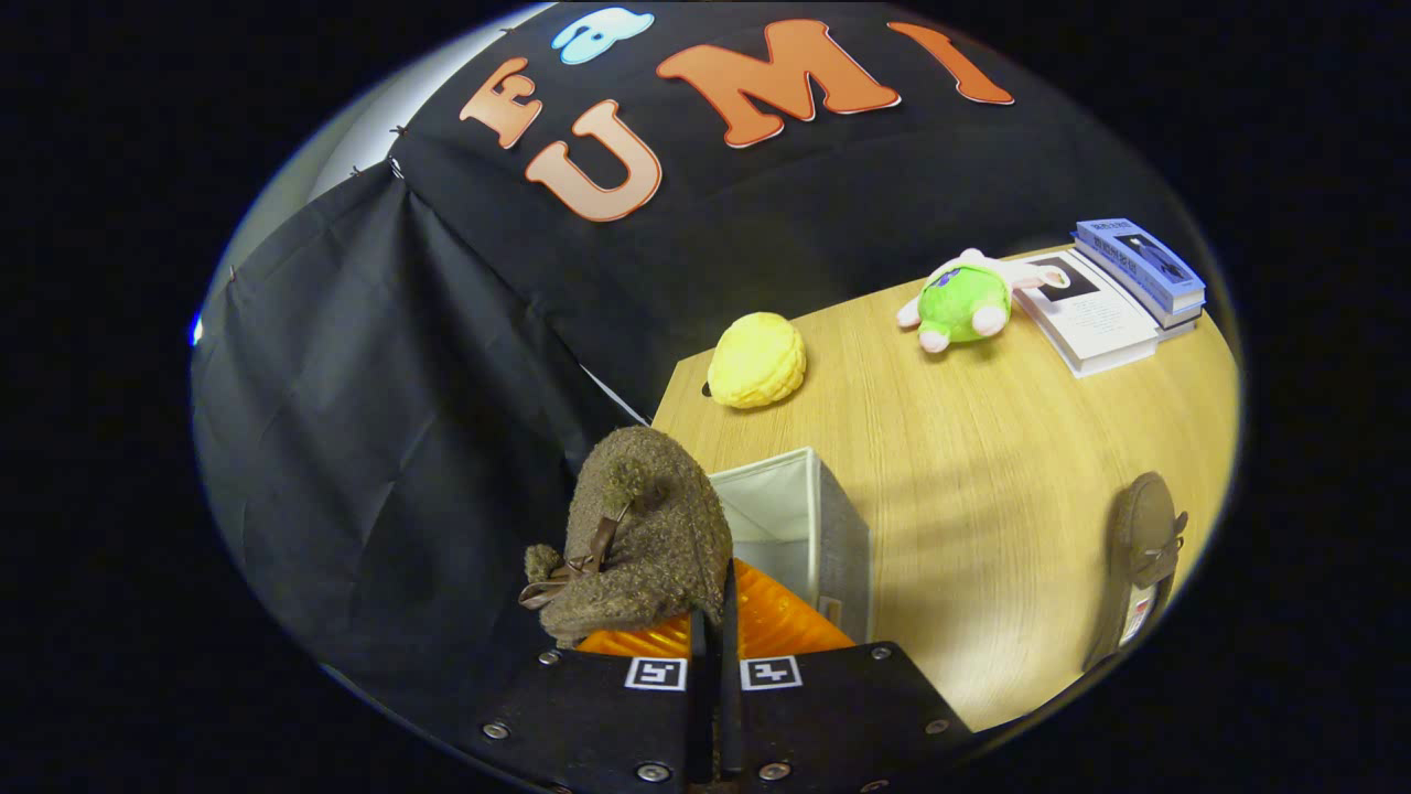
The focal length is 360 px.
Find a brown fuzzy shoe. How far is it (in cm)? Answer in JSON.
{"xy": [639, 529], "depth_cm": 12.4}
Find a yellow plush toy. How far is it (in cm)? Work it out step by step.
Position in the image: (756, 360)
Endpoints: (713, 351), (805, 374)
Size in the image = sqrt((805 - 713)**2 + (374 - 351)**2) = 95 px
Real size ~ 14.3 cm
Distance from the camera = focal length * real size / size in the image = 360 * 14.3 / 95 = 54.2 cm
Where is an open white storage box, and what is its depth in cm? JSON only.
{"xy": [820, 519], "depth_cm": 19.5}
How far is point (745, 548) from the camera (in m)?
0.37
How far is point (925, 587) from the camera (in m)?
0.25
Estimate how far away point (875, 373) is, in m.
0.47
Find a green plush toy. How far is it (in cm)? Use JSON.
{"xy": [965, 304], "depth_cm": 33.0}
